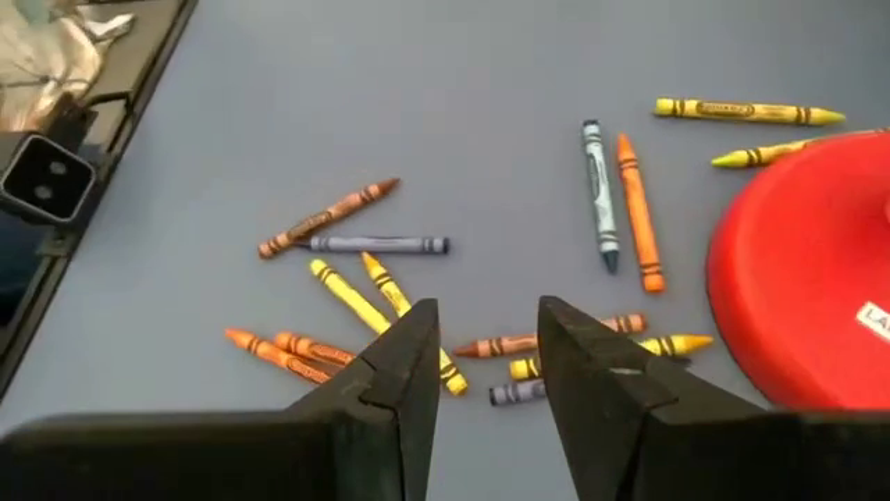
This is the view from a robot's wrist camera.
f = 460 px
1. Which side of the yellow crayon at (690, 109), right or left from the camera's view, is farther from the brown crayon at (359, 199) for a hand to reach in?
Right
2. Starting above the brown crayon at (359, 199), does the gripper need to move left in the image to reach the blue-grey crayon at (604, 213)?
No
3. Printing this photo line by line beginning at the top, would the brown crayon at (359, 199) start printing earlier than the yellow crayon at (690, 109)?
No
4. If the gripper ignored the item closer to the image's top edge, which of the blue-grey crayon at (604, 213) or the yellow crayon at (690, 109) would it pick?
The blue-grey crayon
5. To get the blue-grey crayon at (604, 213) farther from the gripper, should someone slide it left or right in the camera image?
Right
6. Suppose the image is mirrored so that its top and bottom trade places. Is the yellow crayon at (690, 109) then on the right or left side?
Right
